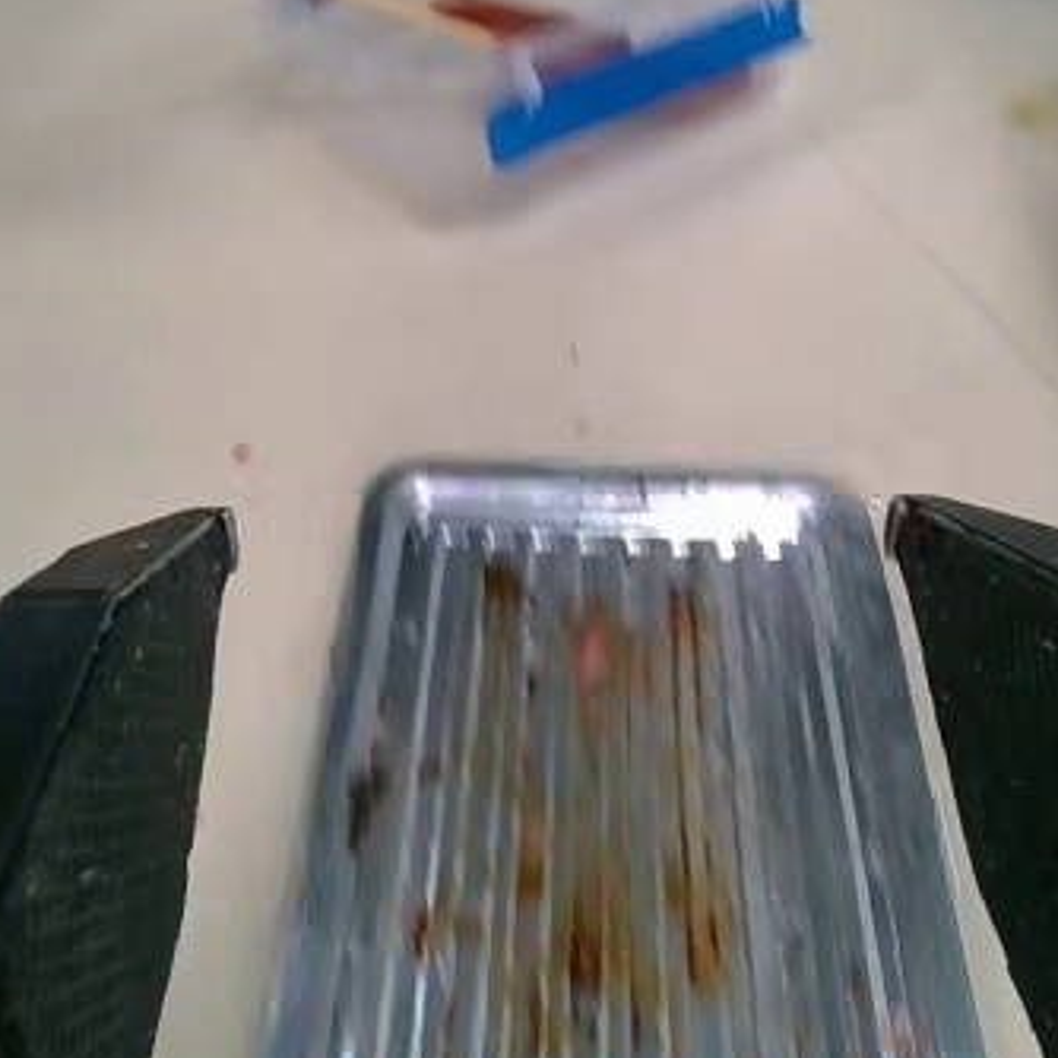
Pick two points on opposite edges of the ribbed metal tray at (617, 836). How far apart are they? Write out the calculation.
True span ≈ 14.0 cm
Edges: (312, 836), (942, 836)
Span in the image = 942 - 312 = 630 px
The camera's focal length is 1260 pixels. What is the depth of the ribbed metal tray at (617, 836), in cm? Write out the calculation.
Distance from the camera = focal length * true span / span in the image = 1260 * 14.0 / 630 = 28.0 cm
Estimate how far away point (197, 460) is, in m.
0.363
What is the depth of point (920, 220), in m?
0.461
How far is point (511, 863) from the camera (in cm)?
27.2
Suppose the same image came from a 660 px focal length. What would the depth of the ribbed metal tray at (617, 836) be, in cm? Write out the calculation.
Distance from the camera = focal length * true span / span in the image = 660 * 14.0 / 630 = 14.7 cm
